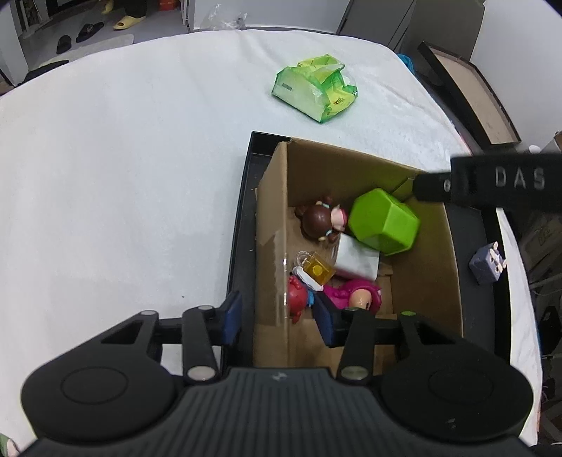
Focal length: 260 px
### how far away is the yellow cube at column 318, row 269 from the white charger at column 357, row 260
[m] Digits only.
0.040

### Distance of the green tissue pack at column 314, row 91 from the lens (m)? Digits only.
0.318

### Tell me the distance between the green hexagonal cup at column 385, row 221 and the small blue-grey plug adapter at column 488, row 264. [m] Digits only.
0.217

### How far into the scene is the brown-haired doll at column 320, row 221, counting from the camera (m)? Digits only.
0.238

